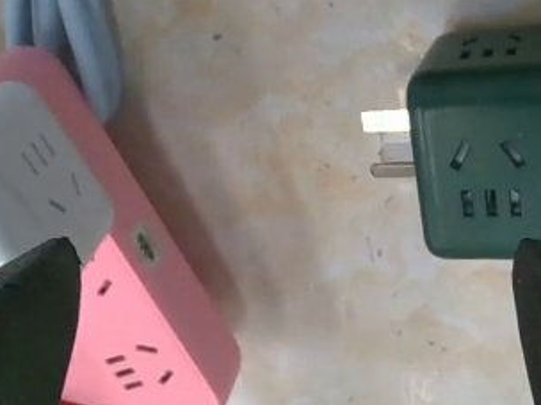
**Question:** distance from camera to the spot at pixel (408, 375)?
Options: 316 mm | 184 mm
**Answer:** 316 mm

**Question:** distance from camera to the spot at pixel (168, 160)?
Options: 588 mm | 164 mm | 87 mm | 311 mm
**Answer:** 311 mm

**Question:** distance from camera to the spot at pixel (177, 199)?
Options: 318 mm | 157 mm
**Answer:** 318 mm

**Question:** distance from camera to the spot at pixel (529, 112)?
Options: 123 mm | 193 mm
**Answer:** 193 mm

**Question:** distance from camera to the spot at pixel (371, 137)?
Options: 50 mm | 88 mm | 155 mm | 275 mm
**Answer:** 275 mm

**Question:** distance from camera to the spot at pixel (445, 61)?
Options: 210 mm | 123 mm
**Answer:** 210 mm

